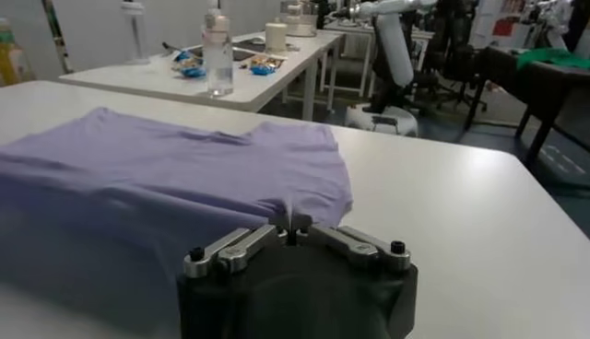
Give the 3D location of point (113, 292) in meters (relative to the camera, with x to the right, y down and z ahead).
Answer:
(-0.174, 0.113, 0.285)

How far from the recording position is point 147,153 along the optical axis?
20.20 inches

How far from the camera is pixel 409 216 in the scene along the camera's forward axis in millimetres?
412

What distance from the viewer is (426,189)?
1.548 feet

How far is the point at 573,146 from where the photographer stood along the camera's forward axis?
2685 millimetres

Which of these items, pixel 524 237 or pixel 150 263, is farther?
pixel 524 237

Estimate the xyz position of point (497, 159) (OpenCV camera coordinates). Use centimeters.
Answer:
(38.0, -2.5, 57.8)

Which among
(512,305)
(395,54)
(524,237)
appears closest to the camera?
(512,305)

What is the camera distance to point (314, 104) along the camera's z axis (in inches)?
133.78

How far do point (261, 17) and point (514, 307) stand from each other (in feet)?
13.769

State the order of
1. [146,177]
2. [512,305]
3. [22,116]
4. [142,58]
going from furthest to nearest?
[142,58] > [22,116] > [146,177] > [512,305]

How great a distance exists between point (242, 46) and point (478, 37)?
13.583ft

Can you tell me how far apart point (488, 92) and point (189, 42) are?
363.7 cm

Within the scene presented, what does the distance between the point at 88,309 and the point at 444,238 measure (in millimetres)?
386

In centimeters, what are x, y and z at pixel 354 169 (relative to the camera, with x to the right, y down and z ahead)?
(9.3, -0.5, 51.0)

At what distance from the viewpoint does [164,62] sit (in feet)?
3.770

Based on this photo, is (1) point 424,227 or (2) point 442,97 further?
(2) point 442,97

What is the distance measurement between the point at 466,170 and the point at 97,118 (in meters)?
0.726

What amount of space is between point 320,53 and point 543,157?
2098mm

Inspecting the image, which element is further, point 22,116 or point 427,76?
point 427,76

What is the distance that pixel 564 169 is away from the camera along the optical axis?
231.5cm

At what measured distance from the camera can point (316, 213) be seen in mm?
401

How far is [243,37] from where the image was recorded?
1.936 meters
